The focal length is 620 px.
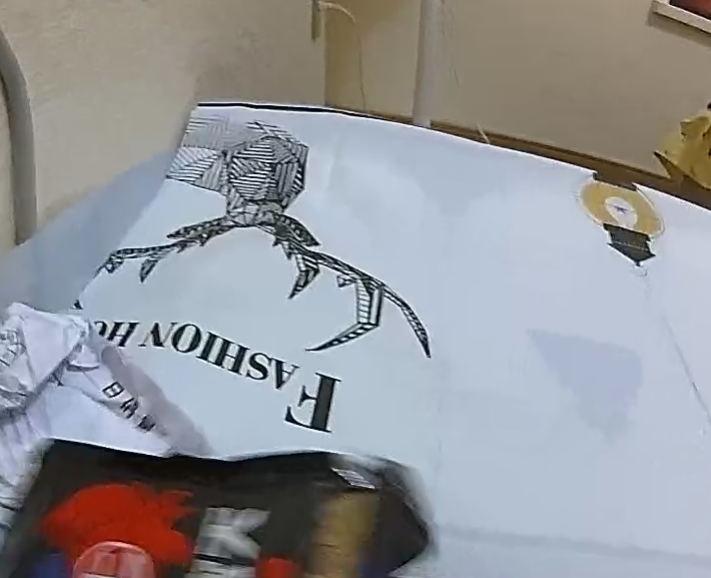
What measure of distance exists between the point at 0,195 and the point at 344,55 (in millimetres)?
1260

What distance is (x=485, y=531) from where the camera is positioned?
0.569 ft

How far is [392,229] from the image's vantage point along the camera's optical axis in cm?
32.4

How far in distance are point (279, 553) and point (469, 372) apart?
5.67 inches

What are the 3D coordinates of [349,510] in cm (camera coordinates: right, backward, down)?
(0.0, -11.2, 4.1)

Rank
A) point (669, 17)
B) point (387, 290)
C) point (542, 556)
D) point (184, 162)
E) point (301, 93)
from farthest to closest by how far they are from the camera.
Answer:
point (669, 17), point (301, 93), point (184, 162), point (387, 290), point (542, 556)

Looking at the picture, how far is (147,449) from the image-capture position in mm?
165

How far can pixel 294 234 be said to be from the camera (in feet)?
1.010

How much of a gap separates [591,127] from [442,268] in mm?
1287

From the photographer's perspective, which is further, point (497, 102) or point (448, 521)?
point (497, 102)

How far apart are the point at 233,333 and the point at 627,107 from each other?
1.423 m

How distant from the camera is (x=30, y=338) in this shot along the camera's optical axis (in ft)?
0.542

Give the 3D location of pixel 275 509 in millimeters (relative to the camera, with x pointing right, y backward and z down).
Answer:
(-15, -113, 42)

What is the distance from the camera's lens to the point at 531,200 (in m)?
0.364

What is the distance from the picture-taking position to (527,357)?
0.821ft

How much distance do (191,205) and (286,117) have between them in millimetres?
111

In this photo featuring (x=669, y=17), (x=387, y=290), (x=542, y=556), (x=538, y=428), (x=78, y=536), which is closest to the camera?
(x=78, y=536)

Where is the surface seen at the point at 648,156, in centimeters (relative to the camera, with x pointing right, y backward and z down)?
(75.0, -141.8, -35.5)

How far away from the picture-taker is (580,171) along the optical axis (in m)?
0.395

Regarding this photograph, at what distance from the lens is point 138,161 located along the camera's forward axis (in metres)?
0.325

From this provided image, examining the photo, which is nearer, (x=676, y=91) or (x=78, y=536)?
(x=78, y=536)

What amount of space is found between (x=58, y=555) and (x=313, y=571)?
0.046m
